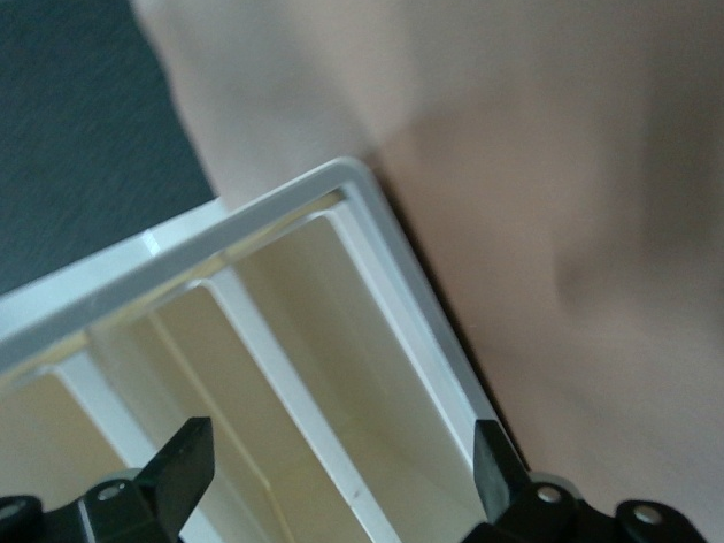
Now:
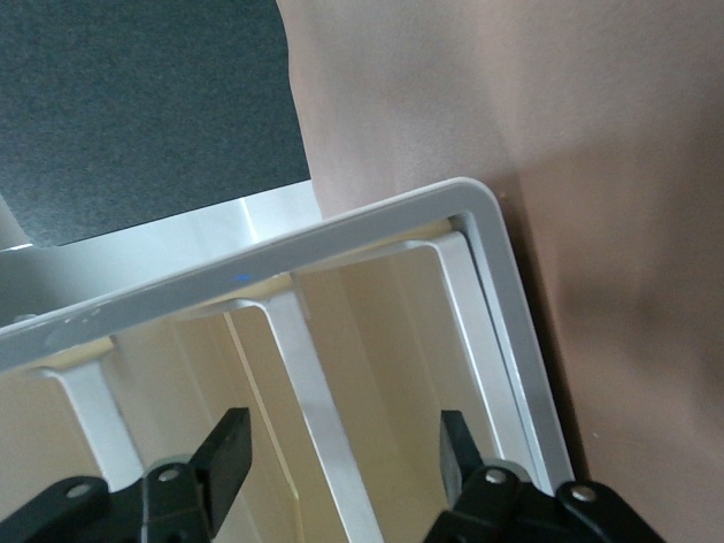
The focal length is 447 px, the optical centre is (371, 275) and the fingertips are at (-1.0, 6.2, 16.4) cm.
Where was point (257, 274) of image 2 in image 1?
[192, 259]
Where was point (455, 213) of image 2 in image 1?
[336, 187]
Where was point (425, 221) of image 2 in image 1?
[313, 198]
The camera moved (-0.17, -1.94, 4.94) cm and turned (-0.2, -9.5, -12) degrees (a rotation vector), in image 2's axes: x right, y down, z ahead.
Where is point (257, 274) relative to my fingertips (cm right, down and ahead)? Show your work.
Same point in image 1: (192, 259)
Lens distortion: small
Without the rotation = (192, 259) rotated by (0.2, 9.5, 12) degrees = (280, 231)
Parallax in y = 231 − 274 = -43 px
Pixels from centre = 231 − 275 = -44 px
Depth = (focal length × move down − pixels from centre × move ahead) / parallax = (447 × (-1.94) − (-44) × 4.94) / (-43) = (-867.18 − (-217.36)) / (-43) = -649.82 / (-43) = 15.1 cm
Right of the camera = (x − centre x) × depth / focal length = (257 − 371) × 15.1 / 447 = -3.9 cm
Down from the camera = (y − centre y) × depth / focal length = (274 − 275) × 15.1 / 447 = 0.0 cm
From the fingertips = (right, down, depth) − fingertips = (-3.9, 0.0, 15.1) − (-1.0, 6.2, 16.4) = (-2.9, -6.2, -1.3) cm
Is that point where the fingertips would close? no
